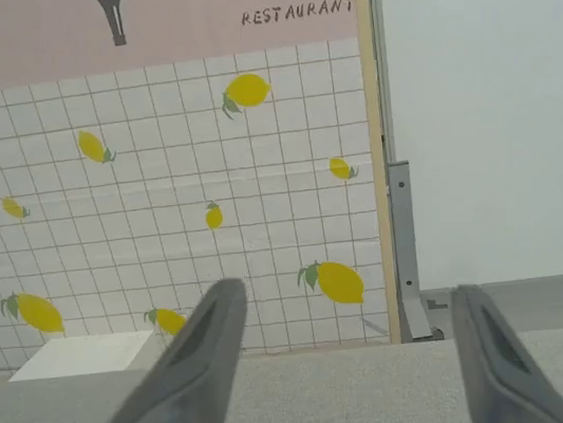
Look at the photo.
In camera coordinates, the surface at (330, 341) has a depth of 38.4 in.
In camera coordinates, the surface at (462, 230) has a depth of 42.0 in.
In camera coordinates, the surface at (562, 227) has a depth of 40.8 in.
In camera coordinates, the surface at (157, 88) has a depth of 34.9 in.
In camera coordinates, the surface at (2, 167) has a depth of 37.8 in.
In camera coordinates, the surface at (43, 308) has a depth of 41.1 in.
